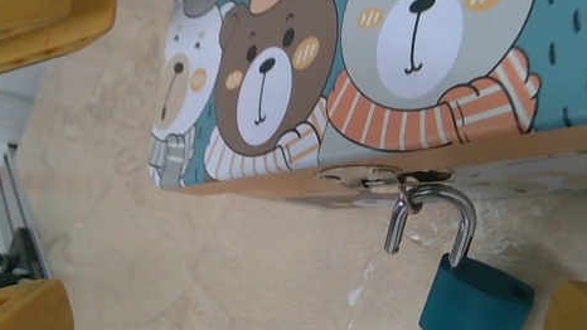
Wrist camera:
Is the small blue-green padlock at (478, 305) inside 3.6 centimetres of the manipulator's finger tips? True or false?
false
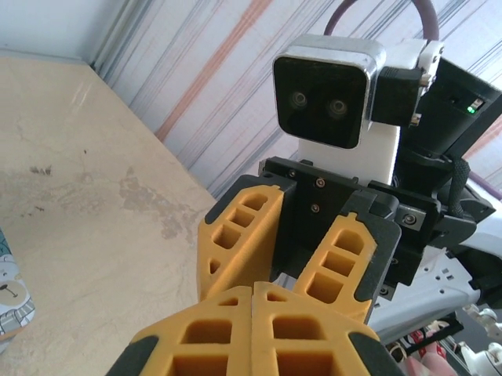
Is the bear-print box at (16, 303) inside 60 centimetres of the manipulator's finger tips? True or false?
true
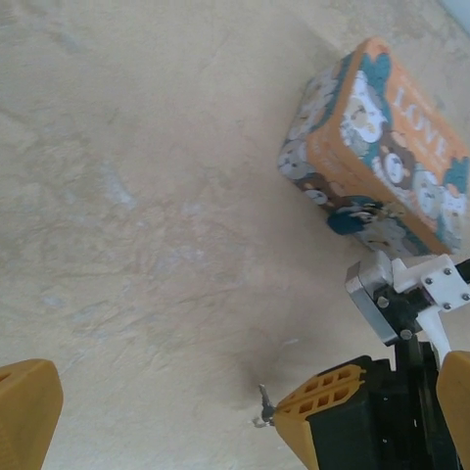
Is the bear-print box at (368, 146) inside 60 centimetres of the manipulator's finger tips? True or false?
true
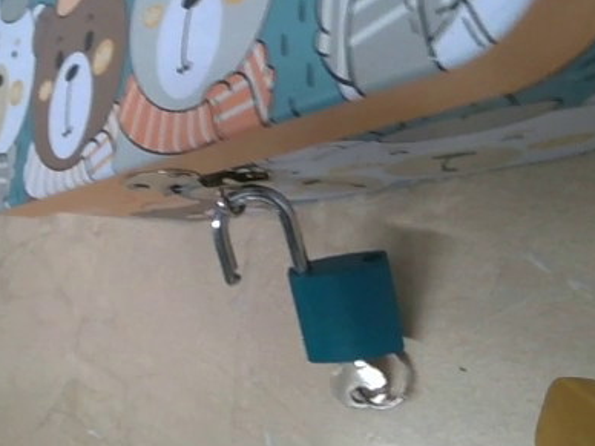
Is the padlock inside 10 centimetres of the manipulator's finger tips? True or false?
true
